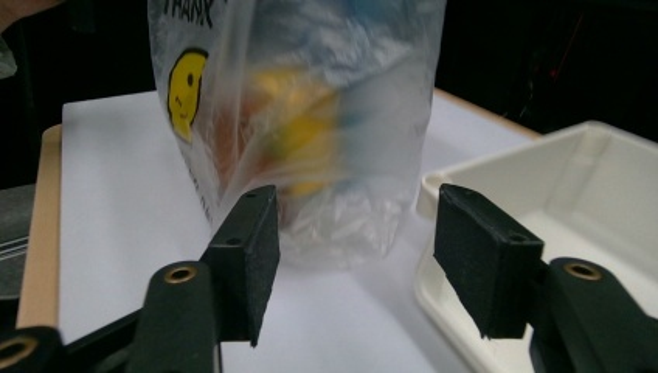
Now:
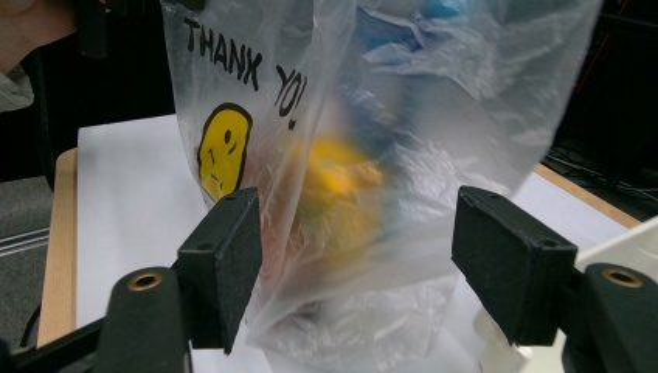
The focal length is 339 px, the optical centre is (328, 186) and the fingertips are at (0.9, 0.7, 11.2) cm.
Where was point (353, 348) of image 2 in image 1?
[312, 246]
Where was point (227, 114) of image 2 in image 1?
[187, 59]
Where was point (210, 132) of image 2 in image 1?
[174, 81]
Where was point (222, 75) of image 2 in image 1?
[185, 26]
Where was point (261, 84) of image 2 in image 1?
[214, 20]
